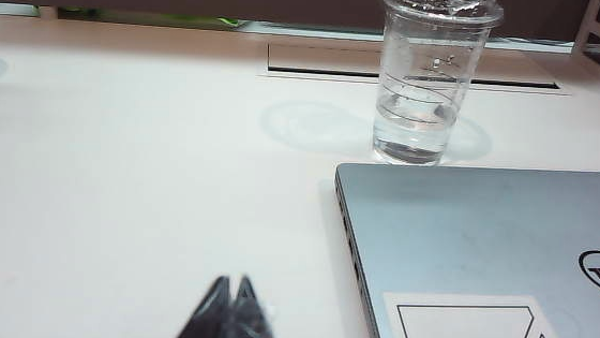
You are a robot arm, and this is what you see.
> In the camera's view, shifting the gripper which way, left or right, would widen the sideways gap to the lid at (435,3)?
left
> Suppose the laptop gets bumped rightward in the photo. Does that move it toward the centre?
no
